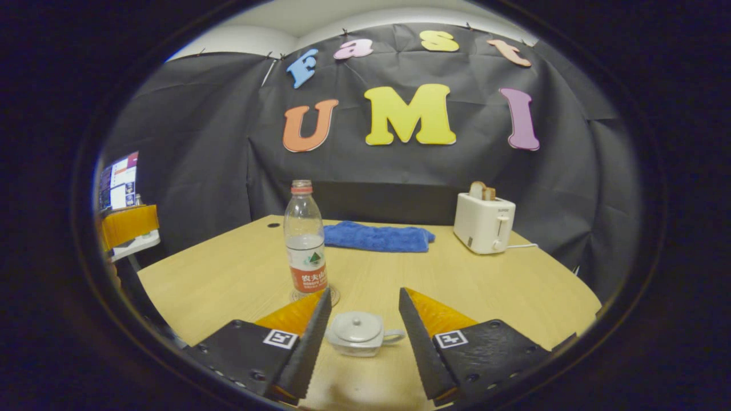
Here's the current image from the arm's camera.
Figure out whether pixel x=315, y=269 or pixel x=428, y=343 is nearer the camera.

pixel x=428, y=343

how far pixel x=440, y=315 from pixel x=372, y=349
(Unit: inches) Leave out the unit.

4.9

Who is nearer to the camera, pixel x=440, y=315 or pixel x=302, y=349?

pixel x=302, y=349

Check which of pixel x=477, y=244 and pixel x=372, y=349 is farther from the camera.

pixel x=477, y=244

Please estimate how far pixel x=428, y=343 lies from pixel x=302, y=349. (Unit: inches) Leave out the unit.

2.4

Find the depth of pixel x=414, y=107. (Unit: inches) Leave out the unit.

23.8

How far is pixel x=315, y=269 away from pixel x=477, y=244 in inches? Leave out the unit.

17.4

